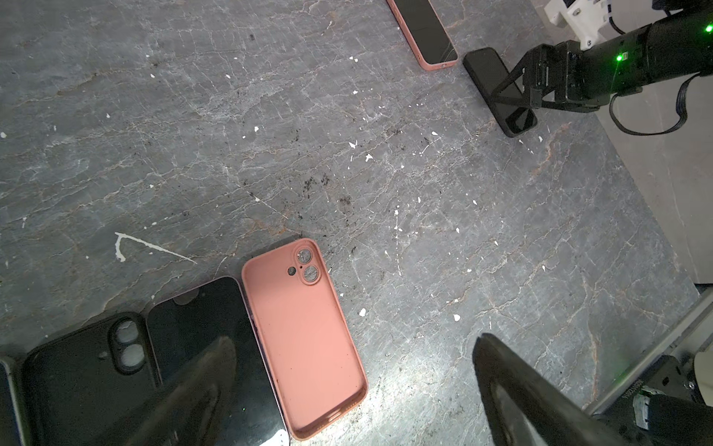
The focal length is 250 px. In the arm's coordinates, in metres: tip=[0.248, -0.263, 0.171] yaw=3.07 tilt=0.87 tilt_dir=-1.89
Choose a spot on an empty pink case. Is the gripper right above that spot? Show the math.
Empty pink case: pixel (305, 332)
Spot straight below the gripper: (309, 331)
Error right in the picture: about -0.004 m
Error up in the picture: about 0.000 m
Picture right, in the arm's axes = (cos(yaw), sin(yaw)) = (cos(3.07), sin(3.07)) = (-0.997, 0.072)
Picture up, in the arm's axes = (-sin(yaw), cos(yaw)) = (-0.072, -0.997)
Move = error right * picture right + error up * picture up = -0.004 * (-0.997, 0.072) + 0.000 * (-0.072, -0.997) = (0.004, 0.000) m
Target = tip + move = (0.248, -0.263) + (0.004, 0.000) = (0.252, -0.263) m
Distance to move = sqrt(0.004^2 + 0.000^2) = 0.004 m
Lined up (within 0.02 m)? 0.004 < 0.02, so yes
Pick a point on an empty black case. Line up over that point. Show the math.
Empty black case: pixel (88, 378)
Spot straight below the gripper: (309, 331)
Error right in the picture: about -0.160 m
Error up in the picture: about -0.026 m
Picture right, in the arm's axes = (cos(yaw), sin(yaw)) = (cos(3.07), sin(3.07)) = (-0.997, 0.072)
Picture up, in the arm's axes = (-sin(yaw), cos(yaw)) = (-0.072, -0.997)
Move = error right * picture right + error up * picture up = -0.160 * (-0.997, 0.072) + (-0.026) * (-0.072, -0.997) = (0.161, 0.014) m
Target = tip + move = (0.248, -0.263) + (0.161, 0.014) = (0.409, -0.249) m
Distance to move = sqrt(0.161^2 + 0.014^2) = 0.162 m
Lined up to begin with (within 0.02 m)? 0.162 >= 0.02, so no
